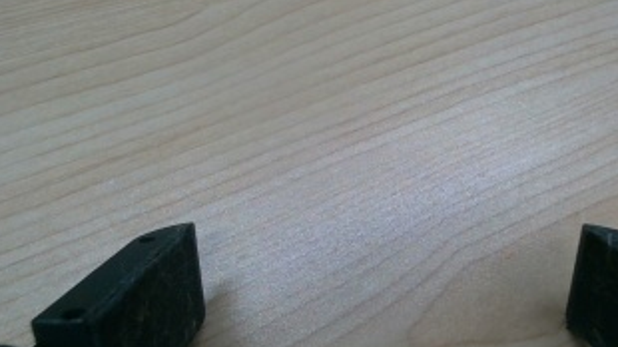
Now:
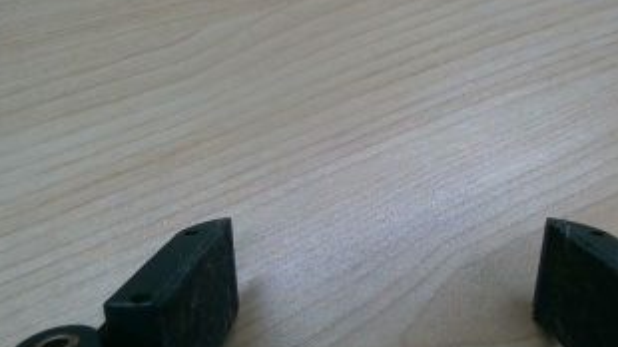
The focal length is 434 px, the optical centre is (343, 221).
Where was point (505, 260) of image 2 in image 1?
[515, 256]
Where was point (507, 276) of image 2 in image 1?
[516, 272]
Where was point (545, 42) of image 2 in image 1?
[559, 31]
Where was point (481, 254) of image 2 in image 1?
[490, 249]
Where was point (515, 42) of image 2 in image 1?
[528, 31]
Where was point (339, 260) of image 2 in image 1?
[344, 252]
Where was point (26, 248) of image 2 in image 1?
[20, 234]
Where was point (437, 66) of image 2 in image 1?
[447, 54]
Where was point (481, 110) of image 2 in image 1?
[492, 100]
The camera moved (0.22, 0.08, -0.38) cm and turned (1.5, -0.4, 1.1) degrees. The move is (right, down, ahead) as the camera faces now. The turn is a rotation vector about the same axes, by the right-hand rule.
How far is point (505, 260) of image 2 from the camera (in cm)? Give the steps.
Same point in image 1: (515, 256)
Lens distortion: small
With the camera's turn undone = (515, 256) rotated by (-1.5, 0.4, -1.1) degrees = (520, 264)
Shift in x = 520 − 505 = 15 px
Pixels from centre = 520 − 343 = 177 px
Depth = (focal length × move right − pixels from centre × move ahead) ÷ shift = (434 × 0.22 − 177 × (-0.38)) ÷ 15 = (95.48 − (-67.26)) ÷ 15 = 162.74 ÷ 15 = 10.8 cm
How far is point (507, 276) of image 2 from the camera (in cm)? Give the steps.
Same point in image 1: (516, 272)
Lens distortion: small
With the camera's turn undone = (516, 272) rotated by (-1.5, 0.4, -1.1) degrees = (521, 280)
Shift in x = 521 − 507 = 14 px
Pixels from centre = 521 − 343 = 178 px
Depth = (focal length × move right − pixels from centre × move ahead) ÷ shift = (434 × 0.22 − 178 × (-0.38)) ÷ 14 = (95.48 − (-67.64)) ÷ 14 = 163.12 ÷ 14 = 11.7 cm
